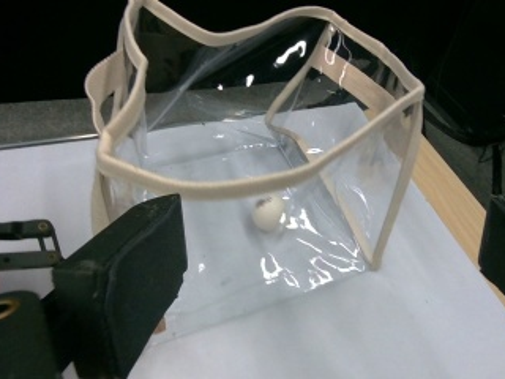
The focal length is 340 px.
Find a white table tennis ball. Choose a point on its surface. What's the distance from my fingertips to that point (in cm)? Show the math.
Where the fingertips would meet: pixel (331, 209), depth ≈ 11.2 cm
White table tennis ball: pixel (269, 209), depth ≈ 40.0 cm
Ahead = object depth - fingertip depth = 40.0 - 11.2 = 28.8 cm
Right of the fingertips ≈ -5.0 cm
Down from the fingertips ≈ 1.7 cm
Total distance = sqrt(ahead^2 + right^2 + down^2) = sqrt(28.8^2 + (-5.0)^2 + 1.7^2) = 29.3 cm
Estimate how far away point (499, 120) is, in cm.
153.5
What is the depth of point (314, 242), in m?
0.385
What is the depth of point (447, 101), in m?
1.545
